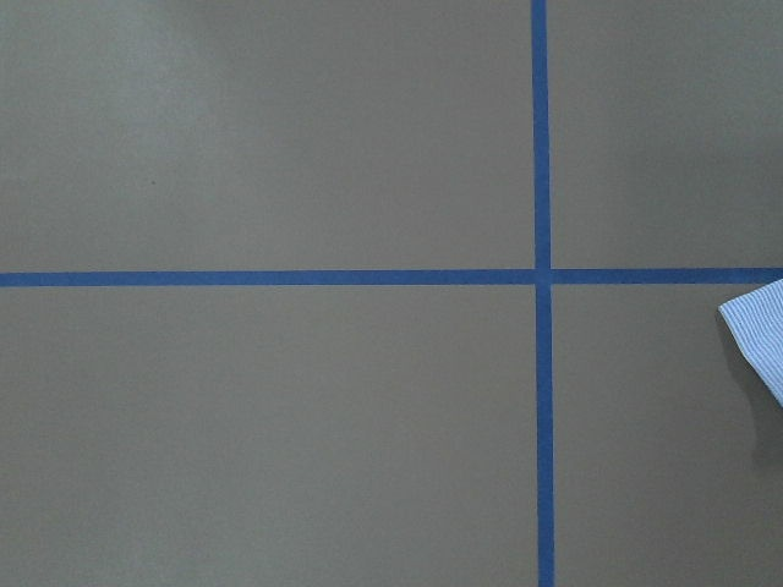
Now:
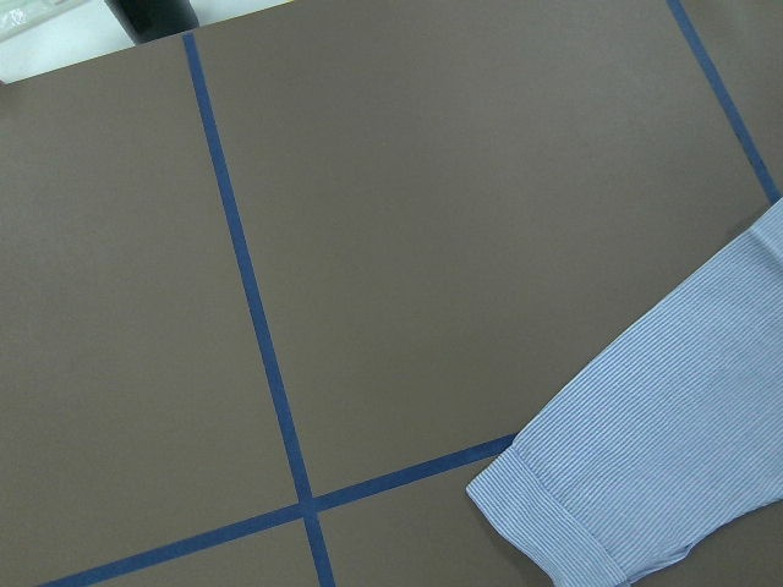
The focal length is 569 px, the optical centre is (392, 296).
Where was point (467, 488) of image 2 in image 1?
[722, 307]
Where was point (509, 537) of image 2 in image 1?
[755, 367]
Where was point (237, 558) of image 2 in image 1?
[458, 302]
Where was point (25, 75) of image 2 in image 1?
out of view
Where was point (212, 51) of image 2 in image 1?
out of view
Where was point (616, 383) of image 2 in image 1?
out of view
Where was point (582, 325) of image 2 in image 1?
out of view
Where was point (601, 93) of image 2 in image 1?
out of view
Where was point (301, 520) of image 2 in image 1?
[533, 286]
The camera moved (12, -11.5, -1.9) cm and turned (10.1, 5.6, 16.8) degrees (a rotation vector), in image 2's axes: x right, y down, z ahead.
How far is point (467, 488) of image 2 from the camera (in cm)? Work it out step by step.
Same point in image 1: (722, 307)
Lens distortion: small
Corrected for the turn = (722, 307) rotated by (-10.1, -5.6, -16.8) degrees = (657, 320)
Parallax in x = 657 - 467 = 190 px
Pixels from centre = 657 - 392 = 265 px
Depth = (focal length · move right - pixels from centre · move ahead) / parallax = (569 · 12 - 265 · (-1.9)) / 190 = (6828 - (-503.5)) / 190 = 7331.5 / 190 = 38.6 cm
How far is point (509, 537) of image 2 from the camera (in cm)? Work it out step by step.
Same point in image 1: (755, 367)
Lens distortion: small
Corrected for the turn = (755, 367) rotated by (-10.1, -5.6, -16.8) degrees = (707, 365)
Parallax in x = 707 - 509 = 198 px
Pixels from centre = 707 - 392 = 315 px
Depth = (focal length · move right - pixels from centre · move ahead) / parallax = (569 · 12 - 315 · (-1.9)) / 198 = (6828 - (-598.5)) / 198 = 7426.5 / 198 = 37.5 cm
